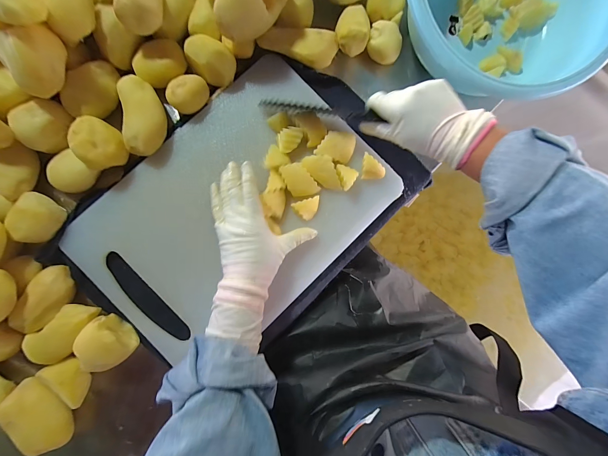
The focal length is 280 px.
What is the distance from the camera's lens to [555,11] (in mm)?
401

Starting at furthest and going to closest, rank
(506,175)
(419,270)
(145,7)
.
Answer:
(419,270) → (145,7) → (506,175)

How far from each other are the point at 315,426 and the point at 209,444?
0.483ft

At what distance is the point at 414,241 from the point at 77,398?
895 millimetres

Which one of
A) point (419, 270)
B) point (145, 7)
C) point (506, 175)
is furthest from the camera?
point (419, 270)

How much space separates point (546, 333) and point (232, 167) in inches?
14.68

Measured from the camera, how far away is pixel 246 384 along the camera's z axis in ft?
0.904

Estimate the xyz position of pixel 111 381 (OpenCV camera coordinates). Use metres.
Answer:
(-0.261, 0.208, 0.377)

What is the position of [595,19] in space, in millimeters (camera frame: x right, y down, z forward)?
(374, -267, 358)

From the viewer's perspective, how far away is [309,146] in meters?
0.382

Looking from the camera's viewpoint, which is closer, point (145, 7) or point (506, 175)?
point (506, 175)

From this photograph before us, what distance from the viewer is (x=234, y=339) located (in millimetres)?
293

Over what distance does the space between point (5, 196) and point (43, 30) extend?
0.664 ft

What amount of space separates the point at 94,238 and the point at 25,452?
0.260 m

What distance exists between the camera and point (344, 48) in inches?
15.04

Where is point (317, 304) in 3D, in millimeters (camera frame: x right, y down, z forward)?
(20, 111, 403)

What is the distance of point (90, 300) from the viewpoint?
1.221ft

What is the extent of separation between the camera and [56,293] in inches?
13.74

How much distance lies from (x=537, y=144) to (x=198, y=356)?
15.39 inches

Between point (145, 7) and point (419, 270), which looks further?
point (419, 270)

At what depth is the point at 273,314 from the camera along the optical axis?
14.69 inches

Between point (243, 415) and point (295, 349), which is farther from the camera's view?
point (295, 349)

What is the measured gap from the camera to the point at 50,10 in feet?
1.003
